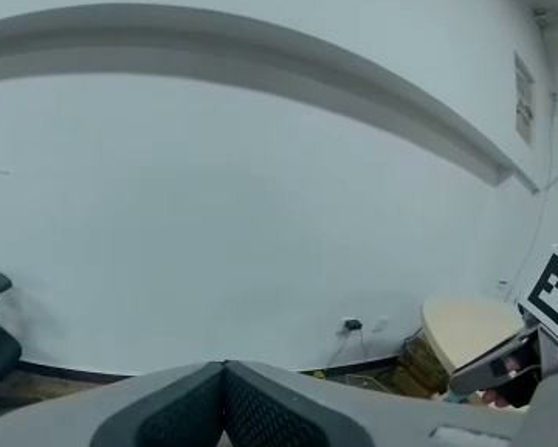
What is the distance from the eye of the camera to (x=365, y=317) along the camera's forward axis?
4.068 ft

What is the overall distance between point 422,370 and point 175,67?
195.0 centimetres

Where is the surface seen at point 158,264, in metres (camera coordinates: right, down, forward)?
(-0.435, 0.149, 0.772)

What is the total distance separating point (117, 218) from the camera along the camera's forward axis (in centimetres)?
67.9

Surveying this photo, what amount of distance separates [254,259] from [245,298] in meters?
0.178

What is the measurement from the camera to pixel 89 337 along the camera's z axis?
2.364 feet

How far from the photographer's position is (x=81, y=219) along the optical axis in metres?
0.630

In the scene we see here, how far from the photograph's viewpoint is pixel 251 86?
2.459 feet

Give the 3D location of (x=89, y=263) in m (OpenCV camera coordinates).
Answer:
(-0.684, 0.138, 0.669)

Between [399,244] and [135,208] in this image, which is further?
[399,244]

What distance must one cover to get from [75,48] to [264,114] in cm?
69.3

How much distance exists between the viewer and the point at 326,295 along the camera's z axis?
42.96 inches

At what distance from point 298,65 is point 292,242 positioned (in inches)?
26.28

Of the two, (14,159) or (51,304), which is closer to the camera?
(14,159)

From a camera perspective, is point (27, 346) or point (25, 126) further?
point (27, 346)

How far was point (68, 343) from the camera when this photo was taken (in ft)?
2.258

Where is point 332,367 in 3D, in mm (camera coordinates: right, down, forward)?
(350, 845, 1281)

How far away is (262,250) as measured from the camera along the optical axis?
2.985 ft

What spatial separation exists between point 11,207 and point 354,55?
51.41 inches

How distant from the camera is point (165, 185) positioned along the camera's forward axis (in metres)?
0.720

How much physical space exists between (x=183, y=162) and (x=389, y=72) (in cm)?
79.0
